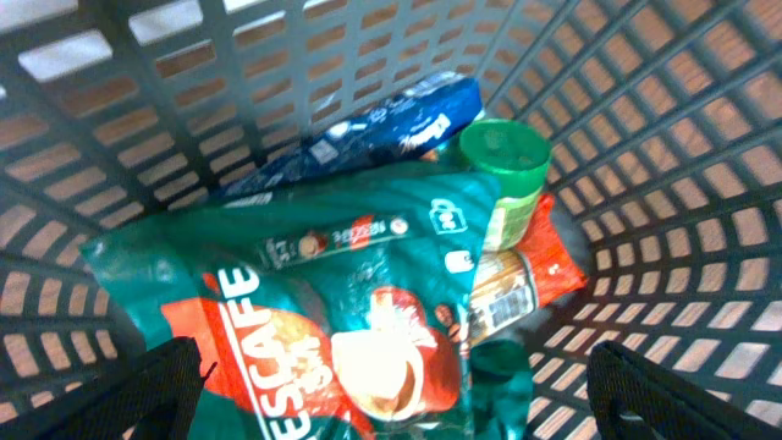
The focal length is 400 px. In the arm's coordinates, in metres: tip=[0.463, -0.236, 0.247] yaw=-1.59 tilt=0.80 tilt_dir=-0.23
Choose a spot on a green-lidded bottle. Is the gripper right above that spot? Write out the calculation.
Green-lidded bottle: pixel (504, 147)
Where the gripper would land: (345, 355)
Gap right in the image ≈ 0.104 m
Gap up in the image ≈ 0.137 m
Image right, in the arm's axes = (cos(yaw), sin(yaw)) = (cos(-1.59), sin(-1.59)) = (-0.019, -1.000)
Image up, in the arm's axes = (-sin(yaw), cos(yaw)) = (1.000, -0.019)
Move = gap right · image right + gap up · image up = 0.104 · (-0.019, -1.000) + 0.137 · (1.000, -0.019) = (0.135, -0.107) m
Target = tip + move = (0.463, -0.236) + (0.135, -0.107) = (0.598, -0.343) m
Distance to move = √(0.135² + (-0.107)²) = 0.172 m
Lined up (within 0.02 m)? 0.172 ≥ 0.02, so no
